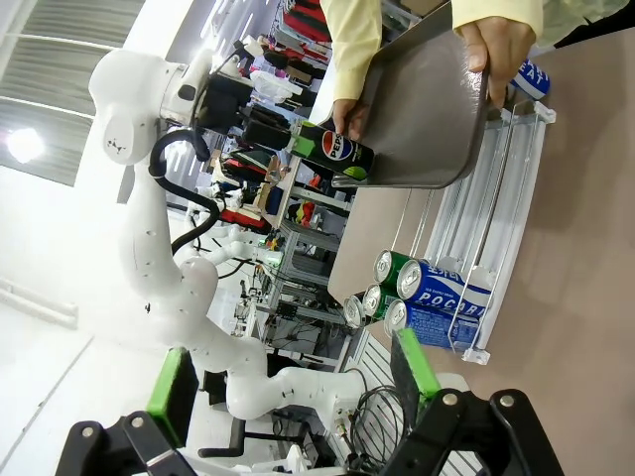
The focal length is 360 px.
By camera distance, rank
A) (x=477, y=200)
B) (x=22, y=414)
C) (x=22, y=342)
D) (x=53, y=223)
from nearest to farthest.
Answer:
(x=477, y=200) → (x=22, y=414) → (x=22, y=342) → (x=53, y=223)

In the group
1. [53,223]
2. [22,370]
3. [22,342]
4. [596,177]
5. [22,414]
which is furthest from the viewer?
[53,223]

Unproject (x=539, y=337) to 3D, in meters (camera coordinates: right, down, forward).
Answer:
(0.332, 0.130, 0.444)

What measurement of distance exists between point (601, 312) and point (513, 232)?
0.792 ft

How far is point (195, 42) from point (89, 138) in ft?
6.136

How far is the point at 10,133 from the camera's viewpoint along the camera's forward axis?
10.982ft

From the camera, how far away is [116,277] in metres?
3.921

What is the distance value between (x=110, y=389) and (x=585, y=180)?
13.247 ft

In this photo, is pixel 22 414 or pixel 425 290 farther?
pixel 22 414

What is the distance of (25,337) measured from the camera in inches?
128.30

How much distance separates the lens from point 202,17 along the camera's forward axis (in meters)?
3.975

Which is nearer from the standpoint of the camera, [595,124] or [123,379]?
[595,124]

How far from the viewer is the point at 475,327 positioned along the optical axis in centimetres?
53.9

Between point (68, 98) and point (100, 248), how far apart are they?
6.402ft

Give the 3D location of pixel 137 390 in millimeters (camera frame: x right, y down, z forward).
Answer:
(-1851, 1509, 3354)

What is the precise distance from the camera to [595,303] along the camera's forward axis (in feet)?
1.153

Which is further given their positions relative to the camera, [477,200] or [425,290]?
[477,200]

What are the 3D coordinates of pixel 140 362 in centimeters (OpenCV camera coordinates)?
(-203.5, 135.7, 384.7)

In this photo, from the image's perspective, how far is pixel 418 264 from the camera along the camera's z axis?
515 mm

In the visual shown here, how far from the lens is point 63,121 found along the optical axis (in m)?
3.547

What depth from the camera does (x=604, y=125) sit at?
1.254ft

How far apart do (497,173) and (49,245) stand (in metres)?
4.717

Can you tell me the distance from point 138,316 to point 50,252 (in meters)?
1.420
